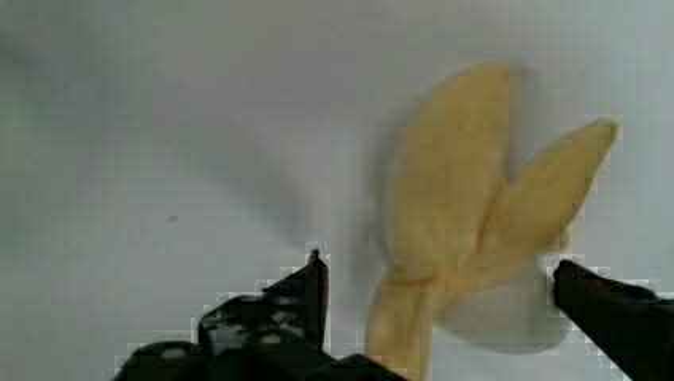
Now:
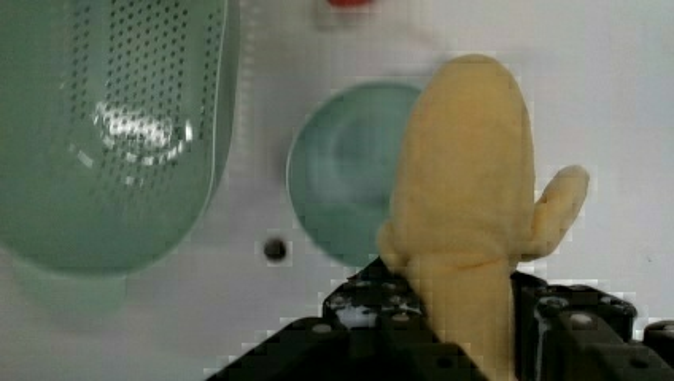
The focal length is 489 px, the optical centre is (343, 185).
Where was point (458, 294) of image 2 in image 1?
moved
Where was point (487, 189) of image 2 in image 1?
moved
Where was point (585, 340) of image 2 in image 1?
on the gripper
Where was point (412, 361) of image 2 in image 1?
on the gripper
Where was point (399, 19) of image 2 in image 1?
out of view
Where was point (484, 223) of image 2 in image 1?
moved
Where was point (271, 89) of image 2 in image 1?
out of view
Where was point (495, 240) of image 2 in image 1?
moved
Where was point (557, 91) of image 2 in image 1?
out of view
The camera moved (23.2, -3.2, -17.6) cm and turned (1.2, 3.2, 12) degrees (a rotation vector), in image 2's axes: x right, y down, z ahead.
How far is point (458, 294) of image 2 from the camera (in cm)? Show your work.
Match in image 1: it moved, so can't triangulate
Depth ≈ 14.1 cm
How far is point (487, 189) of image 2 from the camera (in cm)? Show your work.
Match in image 1: it moved, so can't triangulate
Depth ≈ 15.4 cm
